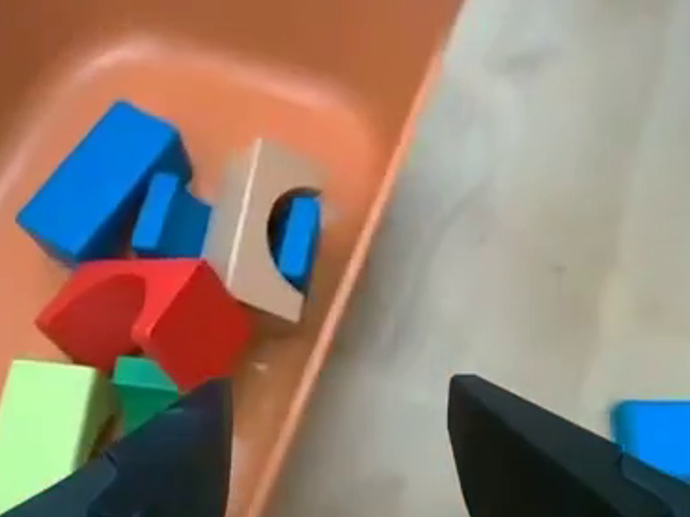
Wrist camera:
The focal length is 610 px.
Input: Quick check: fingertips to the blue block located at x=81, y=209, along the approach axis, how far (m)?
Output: The blue block located at x=81, y=209 is 0.118m ahead.
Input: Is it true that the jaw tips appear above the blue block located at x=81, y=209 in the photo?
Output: No.
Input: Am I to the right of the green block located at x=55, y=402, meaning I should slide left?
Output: Yes
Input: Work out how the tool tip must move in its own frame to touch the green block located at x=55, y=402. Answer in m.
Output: Shift 0.084m to the left, 0.038m down and 0.073m forward.
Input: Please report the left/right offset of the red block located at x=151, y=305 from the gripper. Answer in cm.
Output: I'd say 4.8cm to the left.
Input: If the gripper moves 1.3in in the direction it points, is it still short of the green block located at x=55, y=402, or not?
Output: Yes
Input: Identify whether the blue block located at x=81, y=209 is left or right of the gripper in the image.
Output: From what I can see, left.
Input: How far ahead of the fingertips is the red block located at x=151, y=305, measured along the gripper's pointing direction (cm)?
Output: About 6.3cm along the axis.
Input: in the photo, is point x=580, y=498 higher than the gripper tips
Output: No.
